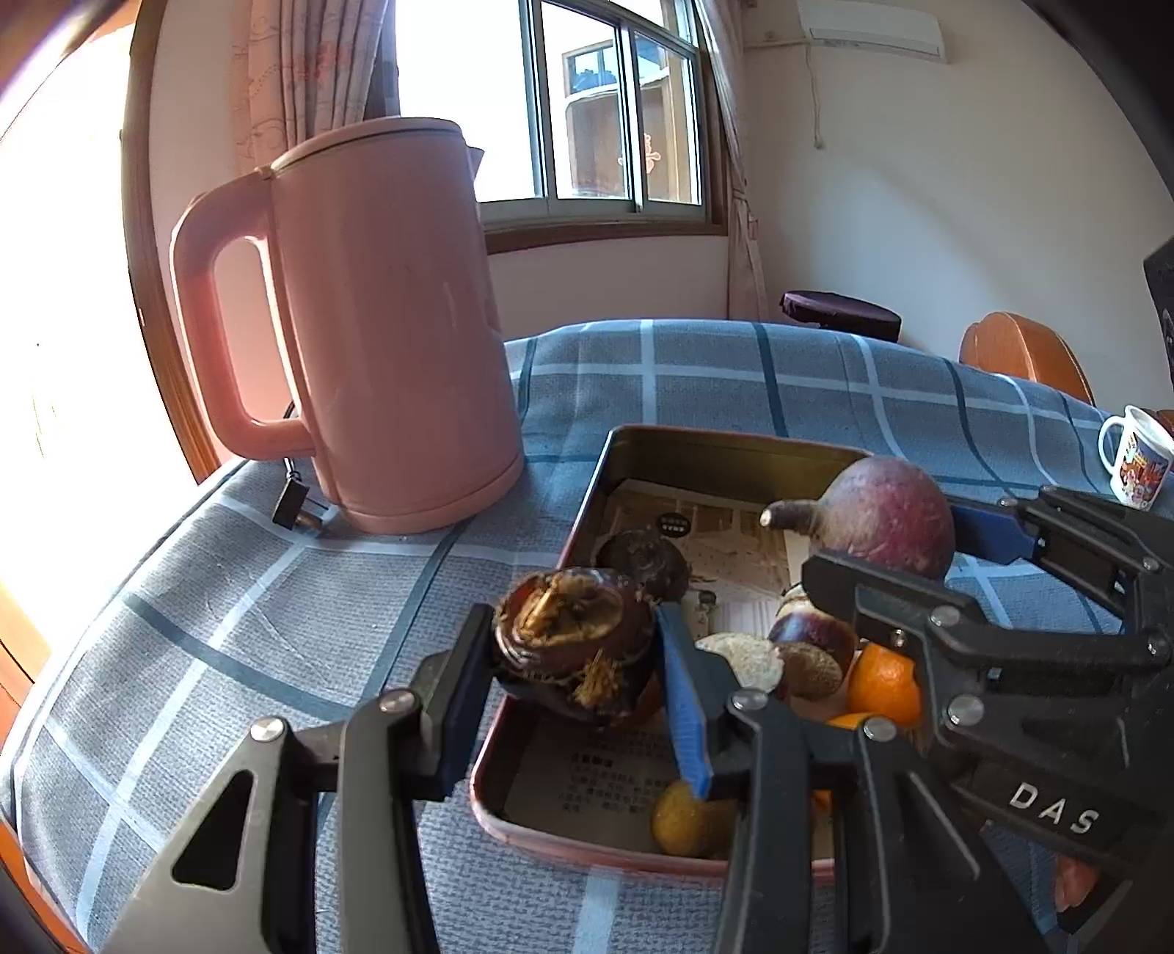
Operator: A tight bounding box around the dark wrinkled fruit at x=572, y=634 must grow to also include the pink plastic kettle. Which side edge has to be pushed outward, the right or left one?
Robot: left
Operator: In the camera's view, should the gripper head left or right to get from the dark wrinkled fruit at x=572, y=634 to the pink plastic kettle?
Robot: left
